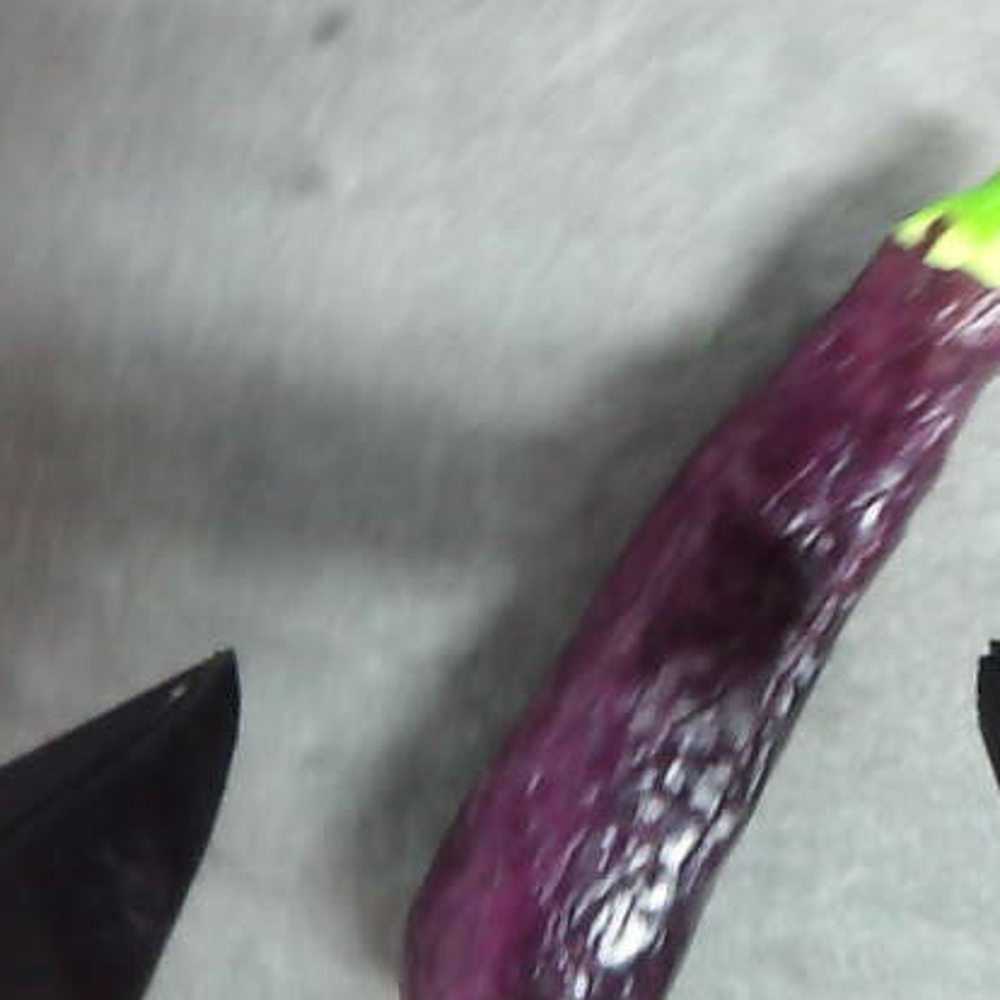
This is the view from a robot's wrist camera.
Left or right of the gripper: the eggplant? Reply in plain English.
For the eggplant, it's right.
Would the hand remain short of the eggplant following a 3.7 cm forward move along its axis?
no
